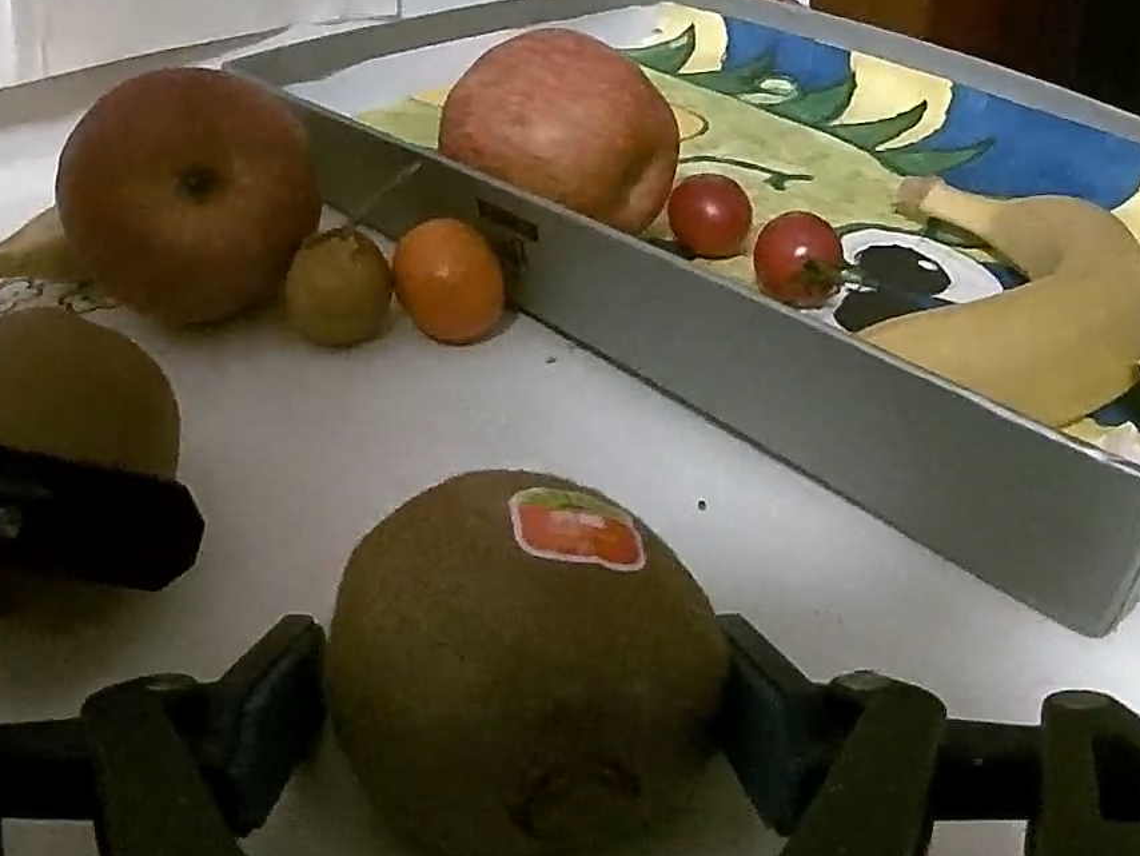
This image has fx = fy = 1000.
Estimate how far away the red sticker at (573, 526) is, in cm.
11.9
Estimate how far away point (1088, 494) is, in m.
0.148
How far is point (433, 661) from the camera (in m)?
0.108
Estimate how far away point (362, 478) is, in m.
0.212
